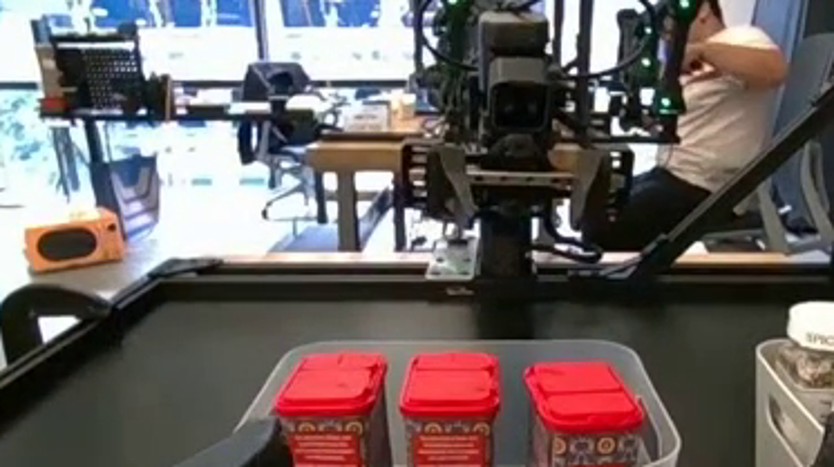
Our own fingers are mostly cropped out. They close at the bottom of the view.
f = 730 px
Operator: Robot, how far are your fingertips from the red boxy spice container seen at (586, 412) in mm?
Robot: 206
Operator: Robot, is the red lid seen at (443, 392) under 170 mm from your finger tips? Yes or no?
Robot: no
